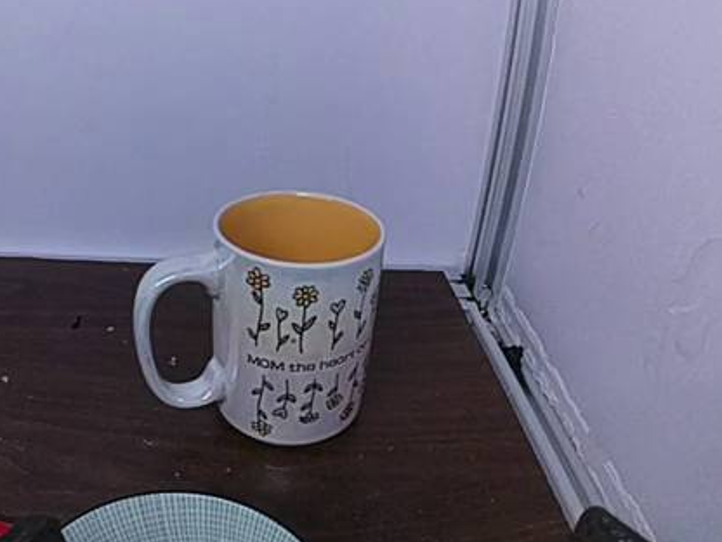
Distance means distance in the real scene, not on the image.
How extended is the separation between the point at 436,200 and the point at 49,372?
1.155 feet

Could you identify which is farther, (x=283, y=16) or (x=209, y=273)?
(x=283, y=16)

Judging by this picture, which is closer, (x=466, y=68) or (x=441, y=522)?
(x=441, y=522)

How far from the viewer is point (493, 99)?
489mm

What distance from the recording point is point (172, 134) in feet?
1.51

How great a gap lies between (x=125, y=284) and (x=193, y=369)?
4.89 inches

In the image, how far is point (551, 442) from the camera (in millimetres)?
397

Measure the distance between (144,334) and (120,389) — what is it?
0.09 meters

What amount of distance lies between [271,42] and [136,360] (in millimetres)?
263

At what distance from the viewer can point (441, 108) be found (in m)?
0.49

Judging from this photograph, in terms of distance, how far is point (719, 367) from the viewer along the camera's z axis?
0.899ft

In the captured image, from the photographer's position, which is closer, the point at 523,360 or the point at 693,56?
the point at 693,56

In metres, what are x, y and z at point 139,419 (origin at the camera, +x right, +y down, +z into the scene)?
(-0.129, 0.089, 0.323)

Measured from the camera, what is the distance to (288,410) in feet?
1.00

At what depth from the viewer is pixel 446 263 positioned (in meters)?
0.56

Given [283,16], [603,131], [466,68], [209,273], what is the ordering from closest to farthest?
1. [209,273]
2. [603,131]
3. [283,16]
4. [466,68]

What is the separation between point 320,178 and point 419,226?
103 millimetres

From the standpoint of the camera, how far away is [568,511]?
1.000 feet

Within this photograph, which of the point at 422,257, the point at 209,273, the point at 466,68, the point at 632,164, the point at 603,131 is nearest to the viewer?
the point at 209,273

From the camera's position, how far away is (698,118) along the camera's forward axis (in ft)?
0.94

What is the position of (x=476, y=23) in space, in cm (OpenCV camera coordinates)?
(9.9, -20.3, 45.4)

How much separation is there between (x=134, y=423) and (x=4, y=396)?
0.291ft

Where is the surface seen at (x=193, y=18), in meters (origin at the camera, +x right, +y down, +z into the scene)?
(-0.129, -0.197, 0.418)
